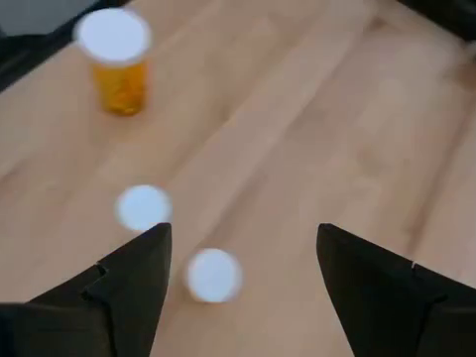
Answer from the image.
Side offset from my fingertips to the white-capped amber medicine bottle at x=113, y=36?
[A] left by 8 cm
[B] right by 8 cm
A
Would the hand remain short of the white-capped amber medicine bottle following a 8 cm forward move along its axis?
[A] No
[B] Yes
B
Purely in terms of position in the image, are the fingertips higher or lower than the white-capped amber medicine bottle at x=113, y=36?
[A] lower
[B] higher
A
